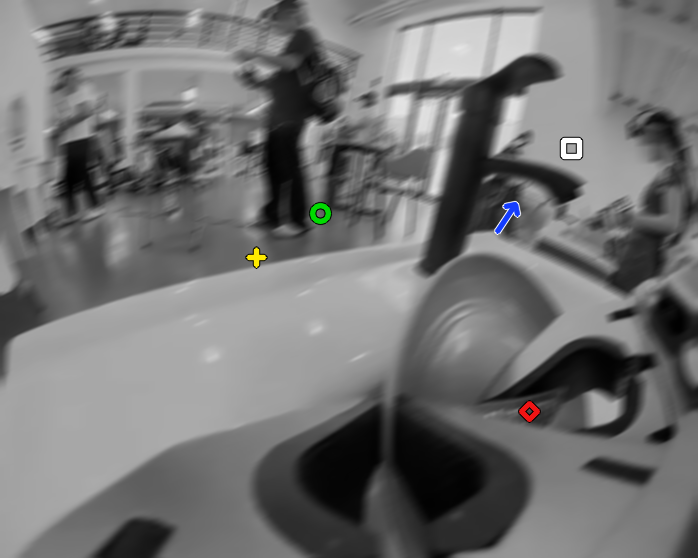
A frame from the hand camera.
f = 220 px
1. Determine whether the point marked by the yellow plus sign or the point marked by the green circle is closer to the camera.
point marked by the yellow plus sign
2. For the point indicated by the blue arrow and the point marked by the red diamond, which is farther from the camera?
point indicated by the blue arrow
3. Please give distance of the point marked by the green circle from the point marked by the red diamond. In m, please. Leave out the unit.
2.39
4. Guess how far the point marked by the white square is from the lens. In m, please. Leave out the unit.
1.96
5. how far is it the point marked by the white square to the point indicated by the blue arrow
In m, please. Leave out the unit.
1.43
